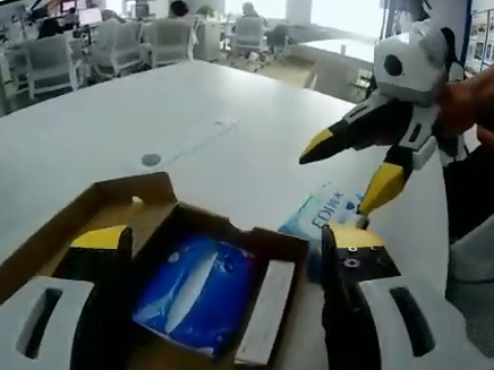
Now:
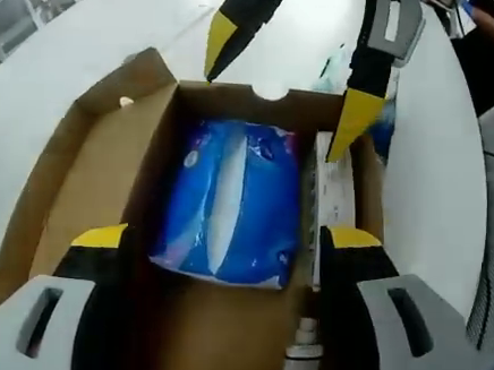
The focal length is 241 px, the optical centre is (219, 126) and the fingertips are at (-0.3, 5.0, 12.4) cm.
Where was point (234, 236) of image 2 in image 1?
[188, 314]
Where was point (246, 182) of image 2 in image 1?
[207, 282]
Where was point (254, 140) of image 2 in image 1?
[221, 256]
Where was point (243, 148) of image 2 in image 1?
[212, 260]
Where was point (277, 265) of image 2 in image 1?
[214, 341]
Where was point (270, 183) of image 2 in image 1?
[225, 287]
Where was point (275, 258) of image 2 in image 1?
[214, 337]
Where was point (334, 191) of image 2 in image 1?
[269, 302]
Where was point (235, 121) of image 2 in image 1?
[211, 240]
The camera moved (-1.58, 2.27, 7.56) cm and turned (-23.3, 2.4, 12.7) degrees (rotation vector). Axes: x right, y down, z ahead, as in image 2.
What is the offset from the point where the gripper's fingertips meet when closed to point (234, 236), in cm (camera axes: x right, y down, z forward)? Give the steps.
Match in image 1: (188, 314)
Lens distortion: too large to triangulate
Depth ≈ 14.0 cm
Right of the camera ≈ 0.9 cm
Down from the camera ≈ 6.9 cm
From the fingertips = (right, down, depth) − fingertips = (0.9, 6.9, 14.0) − (-0.3, 5.0, 12.4) = (1.2, 1.9, 1.6) cm
Is that point where the fingertips would close? no
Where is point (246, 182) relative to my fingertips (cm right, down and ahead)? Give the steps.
Match in image 1: (207, 282)
Lens distortion: too large to triangulate
Depth ≈ 16.2 cm
Right of the camera = (x − centre x) × depth ÷ focal length = (246 − 219) × 16.2 ÷ 241 = 1.8 cm
Down from the camera = (y − centre y) × depth ÷ focal length = (182 − 126) × 16.2 ÷ 241 = 3.8 cm
From the fingertips = (right, down, depth) − fingertips = (1.8, 3.8, 16.2) − (-0.3, 5.0, 12.4) = (2.1, -1.2, 3.8) cm
Is that point where the fingertips would close? no
